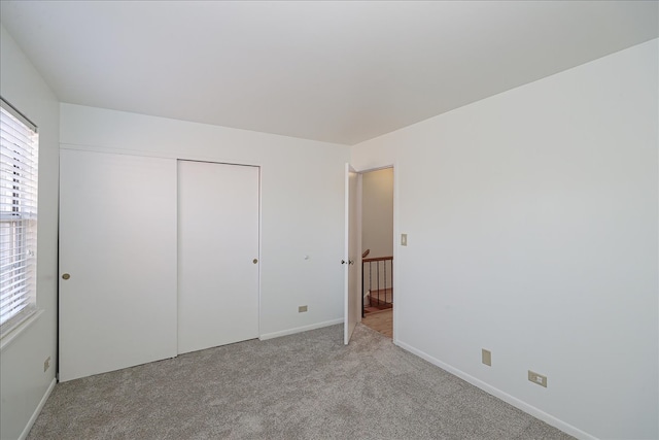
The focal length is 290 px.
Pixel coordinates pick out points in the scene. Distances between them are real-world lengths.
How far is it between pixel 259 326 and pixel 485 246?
264cm

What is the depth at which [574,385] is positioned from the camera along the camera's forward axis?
1.99 m

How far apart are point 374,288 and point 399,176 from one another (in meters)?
3.01

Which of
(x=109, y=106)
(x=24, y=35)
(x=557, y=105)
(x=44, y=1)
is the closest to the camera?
(x=44, y=1)

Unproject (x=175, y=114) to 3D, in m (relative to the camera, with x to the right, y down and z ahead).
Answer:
(-1.54, -1.05, 2.94)

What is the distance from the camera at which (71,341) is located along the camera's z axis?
8.69 feet

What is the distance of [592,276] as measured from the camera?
75.2 inches

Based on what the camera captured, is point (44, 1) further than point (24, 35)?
No

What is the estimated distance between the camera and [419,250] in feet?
10.3

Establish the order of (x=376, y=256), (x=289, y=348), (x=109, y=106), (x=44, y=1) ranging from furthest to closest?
(x=376, y=256) > (x=289, y=348) > (x=109, y=106) > (x=44, y=1)

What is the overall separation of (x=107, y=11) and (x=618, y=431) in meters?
3.71

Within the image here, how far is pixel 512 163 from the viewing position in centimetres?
234

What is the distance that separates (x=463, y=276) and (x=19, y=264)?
134 inches

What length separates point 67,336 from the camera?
2635 mm

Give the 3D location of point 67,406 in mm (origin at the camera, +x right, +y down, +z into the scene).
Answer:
(-2008, 1428, 2258)

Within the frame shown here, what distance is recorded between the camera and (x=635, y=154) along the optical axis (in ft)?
5.72

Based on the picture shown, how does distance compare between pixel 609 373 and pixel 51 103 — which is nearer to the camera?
pixel 609 373

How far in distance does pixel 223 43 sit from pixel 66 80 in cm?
145

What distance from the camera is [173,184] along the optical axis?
3.06m

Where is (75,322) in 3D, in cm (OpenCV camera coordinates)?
(-229, 92, 266)

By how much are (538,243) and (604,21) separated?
4.52ft

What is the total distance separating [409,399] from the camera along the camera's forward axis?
7.75ft

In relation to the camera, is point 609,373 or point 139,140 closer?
point 609,373
